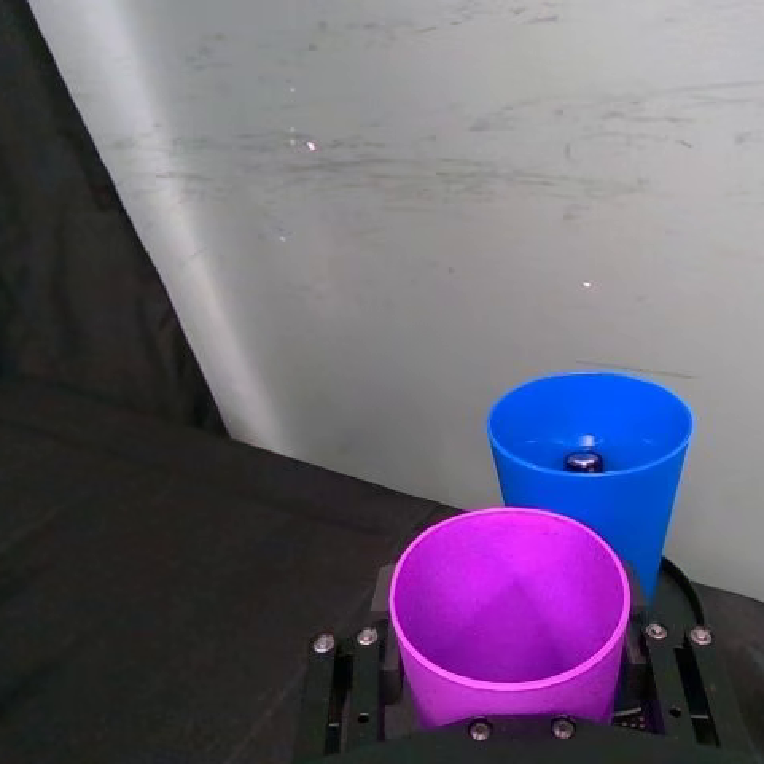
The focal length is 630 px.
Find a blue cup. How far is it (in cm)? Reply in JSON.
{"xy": [618, 417], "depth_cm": 23.8}
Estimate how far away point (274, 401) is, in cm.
99.5
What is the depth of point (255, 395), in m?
1.01
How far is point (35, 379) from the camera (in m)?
0.68
